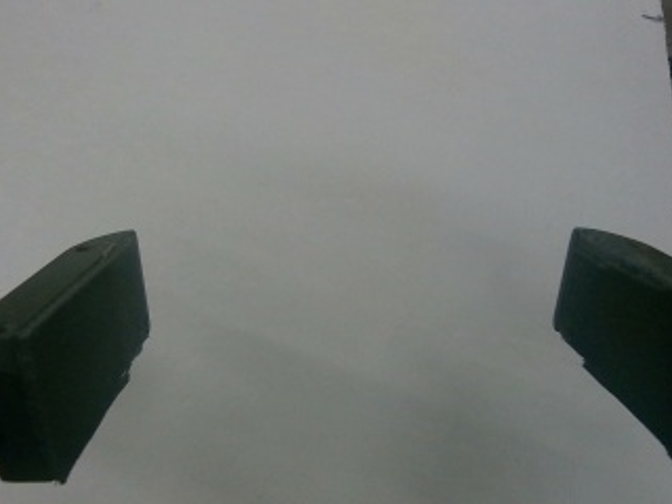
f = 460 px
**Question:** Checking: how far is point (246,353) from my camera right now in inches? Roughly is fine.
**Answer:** 5

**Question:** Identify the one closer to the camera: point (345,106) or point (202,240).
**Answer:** point (202,240)

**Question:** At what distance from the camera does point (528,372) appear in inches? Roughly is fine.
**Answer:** 5

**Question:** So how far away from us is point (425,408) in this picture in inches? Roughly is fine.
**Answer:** 5

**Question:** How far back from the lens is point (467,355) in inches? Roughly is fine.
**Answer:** 5

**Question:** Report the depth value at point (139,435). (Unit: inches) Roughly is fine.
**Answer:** 4

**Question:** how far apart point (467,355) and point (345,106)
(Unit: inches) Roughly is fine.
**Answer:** 4

